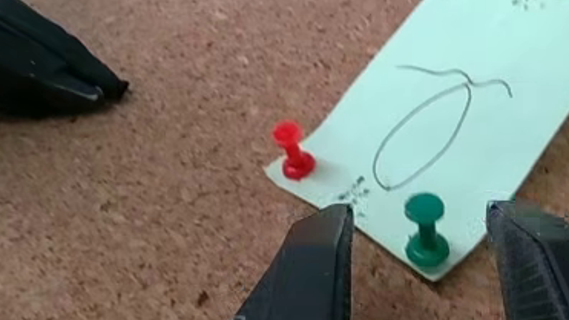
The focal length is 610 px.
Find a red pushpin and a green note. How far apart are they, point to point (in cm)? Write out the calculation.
Red pushpin: at (290, 147), depth: about 12.9 cm
Green note: at (468, 117), depth: about 12.9 cm
Offset across the image: about 3.8 cm
Depth offset = 12.9 - 12.9 = 0.0 cm
Straight-line distance = sqrt(offset across the image^2 + depth offset^2) = sqrt(3.8^2 + 0.0^2) = 3.8 cm
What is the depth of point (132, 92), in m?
0.16
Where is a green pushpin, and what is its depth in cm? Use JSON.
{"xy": [424, 228], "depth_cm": 10.8}
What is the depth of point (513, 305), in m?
0.09
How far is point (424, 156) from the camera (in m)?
0.13
